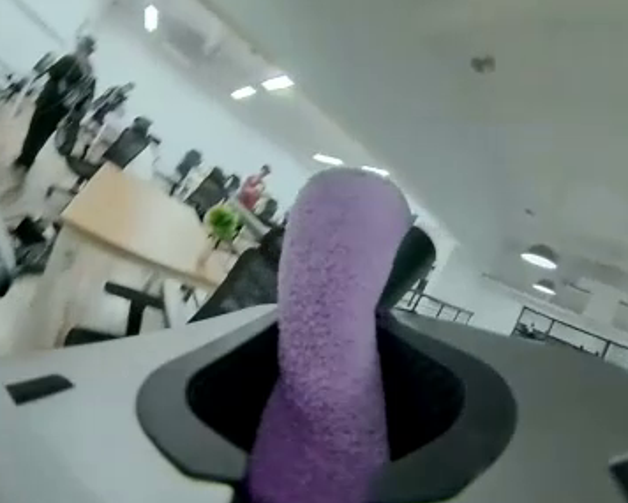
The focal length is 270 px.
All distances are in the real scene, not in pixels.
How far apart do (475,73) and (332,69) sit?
1.576 meters

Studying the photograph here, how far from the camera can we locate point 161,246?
4.015 ft

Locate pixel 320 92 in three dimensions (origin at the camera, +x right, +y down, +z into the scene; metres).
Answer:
(0.047, -1.428, 2.110)

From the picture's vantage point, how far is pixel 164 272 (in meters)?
1.115

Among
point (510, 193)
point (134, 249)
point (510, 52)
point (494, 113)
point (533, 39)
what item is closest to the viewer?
point (134, 249)

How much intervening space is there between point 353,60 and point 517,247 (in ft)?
16.490

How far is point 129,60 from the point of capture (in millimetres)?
4185

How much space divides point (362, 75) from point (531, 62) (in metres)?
1.688

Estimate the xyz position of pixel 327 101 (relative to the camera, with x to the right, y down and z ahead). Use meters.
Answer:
(0.117, -1.382, 2.189)

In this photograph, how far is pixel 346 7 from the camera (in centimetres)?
173.1

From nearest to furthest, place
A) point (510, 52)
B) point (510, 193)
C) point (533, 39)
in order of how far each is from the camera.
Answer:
1. point (533, 39)
2. point (510, 52)
3. point (510, 193)

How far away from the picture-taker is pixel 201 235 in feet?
5.818

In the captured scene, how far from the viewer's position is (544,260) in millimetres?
2936

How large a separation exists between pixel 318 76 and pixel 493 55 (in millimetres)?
1764

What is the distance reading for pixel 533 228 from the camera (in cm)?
389.5

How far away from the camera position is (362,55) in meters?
2.058

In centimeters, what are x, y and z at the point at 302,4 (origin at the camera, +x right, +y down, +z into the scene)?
(-12.5, -204.0, 159.9)

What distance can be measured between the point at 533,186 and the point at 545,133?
107.5cm

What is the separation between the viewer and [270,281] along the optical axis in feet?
3.343

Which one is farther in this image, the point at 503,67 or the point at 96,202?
the point at 503,67

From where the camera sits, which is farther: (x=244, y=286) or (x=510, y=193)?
(x=510, y=193)

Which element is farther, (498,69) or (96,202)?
(498,69)

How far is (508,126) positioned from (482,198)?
5.582 ft
